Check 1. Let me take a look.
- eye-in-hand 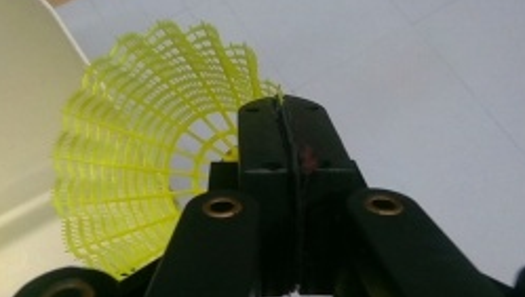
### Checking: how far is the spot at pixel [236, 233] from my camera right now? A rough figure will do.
7 centimetres

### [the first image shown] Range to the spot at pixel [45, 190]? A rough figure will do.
29 centimetres

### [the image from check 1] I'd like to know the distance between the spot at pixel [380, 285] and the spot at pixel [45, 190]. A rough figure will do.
27 centimetres

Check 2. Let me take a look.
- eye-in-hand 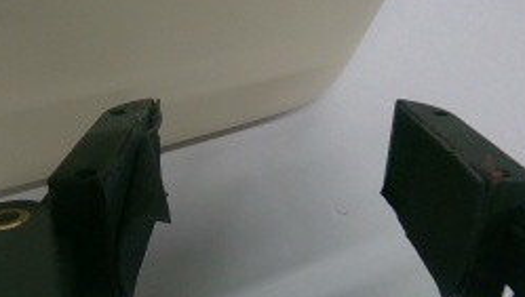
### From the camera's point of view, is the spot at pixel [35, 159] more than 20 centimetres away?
No

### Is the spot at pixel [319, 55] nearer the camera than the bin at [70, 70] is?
No

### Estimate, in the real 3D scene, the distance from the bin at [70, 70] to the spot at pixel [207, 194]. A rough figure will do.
7 centimetres

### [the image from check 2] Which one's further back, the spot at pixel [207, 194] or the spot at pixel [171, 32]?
The spot at pixel [207, 194]

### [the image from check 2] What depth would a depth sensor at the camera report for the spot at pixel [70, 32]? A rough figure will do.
9 centimetres

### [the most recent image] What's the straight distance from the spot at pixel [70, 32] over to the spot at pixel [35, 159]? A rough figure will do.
5 centimetres

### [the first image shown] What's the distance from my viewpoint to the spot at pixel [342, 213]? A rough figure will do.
8 centimetres

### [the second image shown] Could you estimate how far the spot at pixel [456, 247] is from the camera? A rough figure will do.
8 centimetres

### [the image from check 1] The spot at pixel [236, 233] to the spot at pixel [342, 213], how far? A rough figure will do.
2 centimetres

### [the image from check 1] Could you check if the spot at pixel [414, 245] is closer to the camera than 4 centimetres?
No

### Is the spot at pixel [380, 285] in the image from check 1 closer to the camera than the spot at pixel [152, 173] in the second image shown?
Yes

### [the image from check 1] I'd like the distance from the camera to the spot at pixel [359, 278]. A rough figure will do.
8 centimetres

